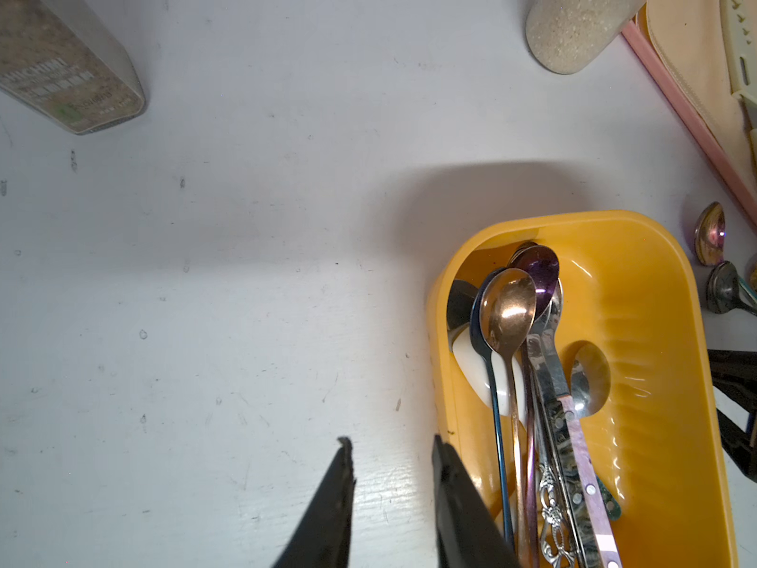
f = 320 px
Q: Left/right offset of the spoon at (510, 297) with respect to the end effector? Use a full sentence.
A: The left-right offset of the spoon at (510, 297) with respect to the end effector is 0.074 metres to the right.
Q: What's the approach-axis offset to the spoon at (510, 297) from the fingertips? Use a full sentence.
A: The gripper's remaining advance to be level with the spoon at (510, 297) is 0.111 metres.
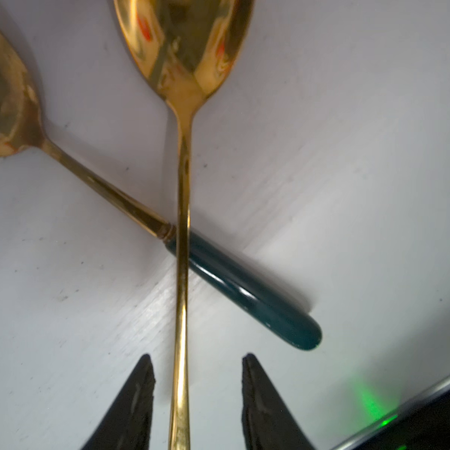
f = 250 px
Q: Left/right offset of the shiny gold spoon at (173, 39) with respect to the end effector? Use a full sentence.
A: The left-right offset of the shiny gold spoon at (173, 39) with respect to the end effector is 0.006 metres to the left.
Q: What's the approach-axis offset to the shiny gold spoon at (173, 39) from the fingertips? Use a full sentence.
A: The gripper's remaining advance to be level with the shiny gold spoon at (173, 39) is 0.019 metres.
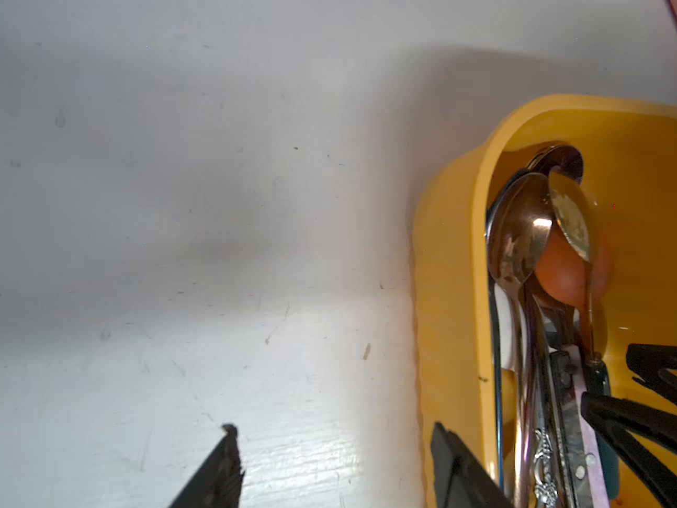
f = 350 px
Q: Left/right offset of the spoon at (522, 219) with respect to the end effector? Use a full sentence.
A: The left-right offset of the spoon at (522, 219) with respect to the end effector is 0.088 metres to the right.
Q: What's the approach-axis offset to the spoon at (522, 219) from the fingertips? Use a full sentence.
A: The gripper's remaining advance to be level with the spoon at (522, 219) is 0.092 metres.
